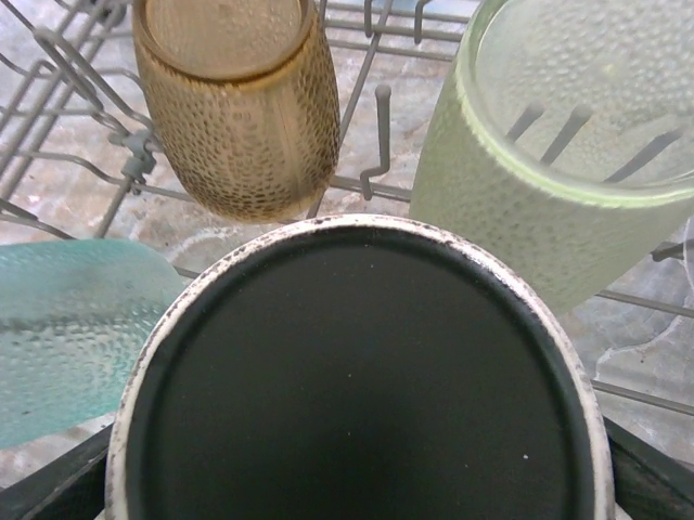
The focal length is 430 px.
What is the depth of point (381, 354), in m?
0.08
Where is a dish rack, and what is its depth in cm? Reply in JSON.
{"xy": [61, 87], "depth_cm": 31.8}
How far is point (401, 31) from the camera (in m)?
0.29
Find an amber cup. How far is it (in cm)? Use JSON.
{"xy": [236, 73], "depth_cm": 11.2}
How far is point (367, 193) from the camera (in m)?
0.25
